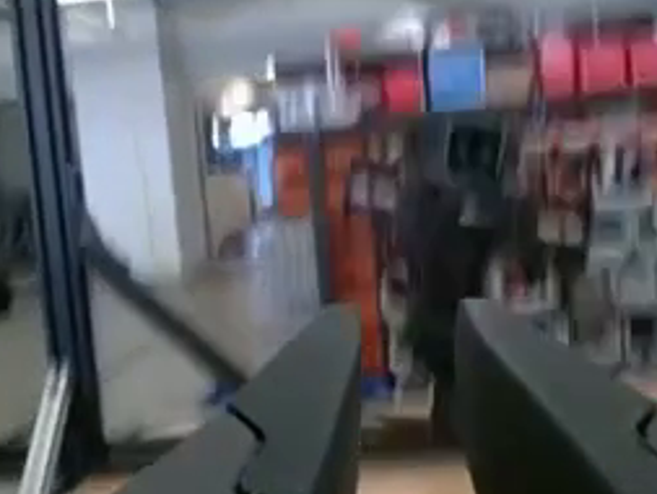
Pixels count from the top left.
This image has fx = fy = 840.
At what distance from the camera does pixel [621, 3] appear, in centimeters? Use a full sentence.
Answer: In this image, the depth of pixel [621, 3] is roughly 372.2 centimeters.
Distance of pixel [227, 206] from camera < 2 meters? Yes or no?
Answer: no
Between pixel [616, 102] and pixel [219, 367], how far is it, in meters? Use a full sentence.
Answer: Going straight from pixel [219, 367] to pixel [616, 102] covers 1.828 meters.
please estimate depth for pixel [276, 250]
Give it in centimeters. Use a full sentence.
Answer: The depth of pixel [276, 250] is 309.8 centimeters.
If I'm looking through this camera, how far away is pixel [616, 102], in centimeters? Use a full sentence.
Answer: The camera sees pixel [616, 102] at a depth of 230.1 centimeters.
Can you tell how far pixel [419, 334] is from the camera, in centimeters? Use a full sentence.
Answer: The distance from the camera to pixel [419, 334] is 72.1 centimeters.
